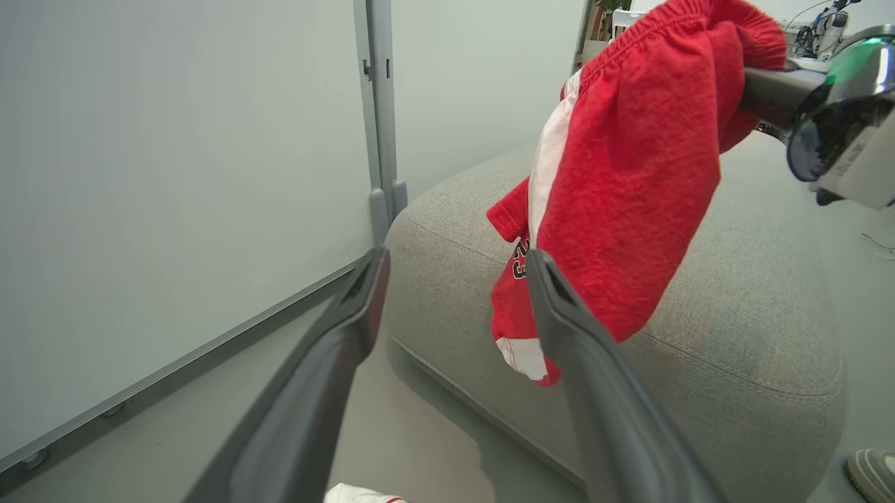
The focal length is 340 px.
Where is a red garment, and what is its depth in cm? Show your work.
Location: (610, 203)
Opposite edges: (544, 132), (697, 225)
Size in the image = √((697 − 544)² + (225 − 132)²) = 179 px
Actual size ≈ 10.0 cm
Distance = focal length × actual size / size in the image = 340 × 10.0 / 179 = 19.0 cm
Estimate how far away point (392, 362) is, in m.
0.663
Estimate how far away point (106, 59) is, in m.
0.368
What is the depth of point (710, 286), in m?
0.335
